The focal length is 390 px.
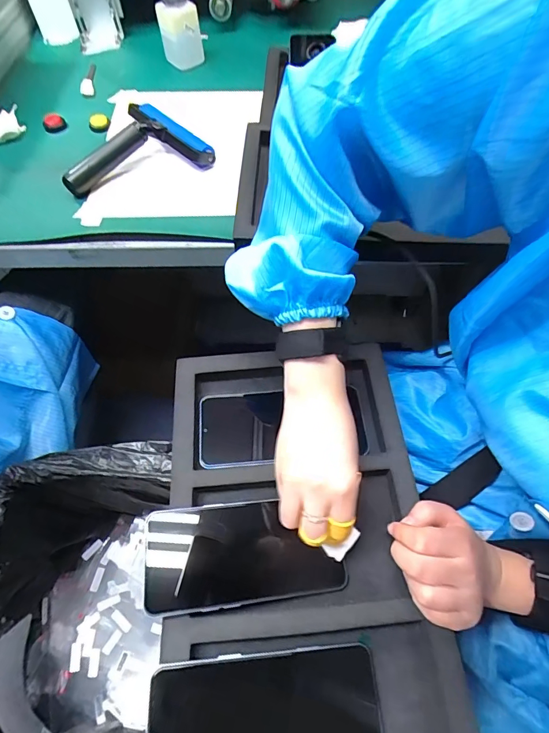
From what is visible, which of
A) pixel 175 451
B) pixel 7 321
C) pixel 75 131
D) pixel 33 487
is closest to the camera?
pixel 175 451

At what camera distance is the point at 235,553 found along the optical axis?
1.705ft

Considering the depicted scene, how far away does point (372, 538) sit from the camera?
34.8 centimetres

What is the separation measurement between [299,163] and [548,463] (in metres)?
0.27

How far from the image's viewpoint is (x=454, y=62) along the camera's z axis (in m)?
0.21

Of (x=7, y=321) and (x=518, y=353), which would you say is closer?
(x=518, y=353)

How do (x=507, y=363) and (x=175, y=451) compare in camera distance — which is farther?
(x=175, y=451)

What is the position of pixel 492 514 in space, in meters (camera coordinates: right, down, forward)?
(0.216, 0.147, 0.387)

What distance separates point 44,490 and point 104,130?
0.54 meters

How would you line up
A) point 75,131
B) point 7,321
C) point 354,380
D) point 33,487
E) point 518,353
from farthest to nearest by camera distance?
point 75,131 > point 7,321 > point 33,487 > point 354,380 > point 518,353

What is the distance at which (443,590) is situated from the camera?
0.936 feet

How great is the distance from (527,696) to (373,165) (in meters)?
0.49

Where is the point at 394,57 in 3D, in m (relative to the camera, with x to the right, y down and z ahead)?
(0.072, -0.184, 0.233)

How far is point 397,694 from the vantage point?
29.4 centimetres

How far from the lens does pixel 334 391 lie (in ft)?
1.00

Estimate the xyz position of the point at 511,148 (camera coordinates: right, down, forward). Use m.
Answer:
(0.127, -0.116, 0.209)

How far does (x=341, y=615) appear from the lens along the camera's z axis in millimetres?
307

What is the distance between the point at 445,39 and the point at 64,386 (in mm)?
610

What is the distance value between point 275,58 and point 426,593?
82.3 centimetres

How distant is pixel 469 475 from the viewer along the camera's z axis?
402 mm

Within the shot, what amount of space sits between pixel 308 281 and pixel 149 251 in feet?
0.97

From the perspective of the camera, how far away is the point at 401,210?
0.36 m

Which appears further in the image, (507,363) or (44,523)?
(44,523)
